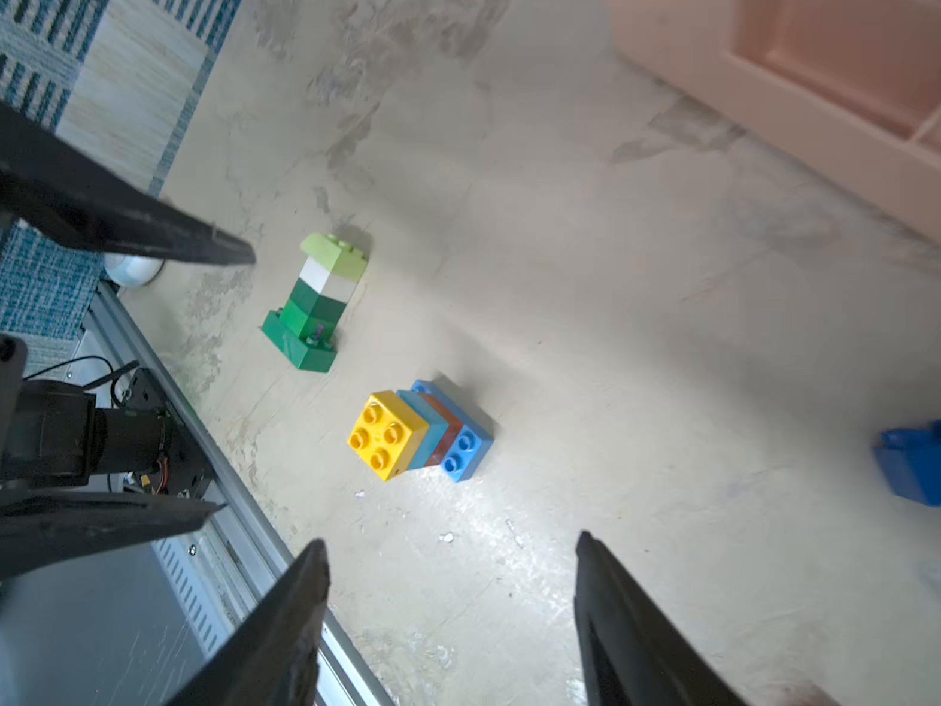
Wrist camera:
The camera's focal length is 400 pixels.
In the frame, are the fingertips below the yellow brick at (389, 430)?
yes
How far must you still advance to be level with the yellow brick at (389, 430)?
11.0 cm
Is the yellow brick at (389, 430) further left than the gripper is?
yes
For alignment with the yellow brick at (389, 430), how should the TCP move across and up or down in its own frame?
3.5 cm to the left; 4.7 cm down
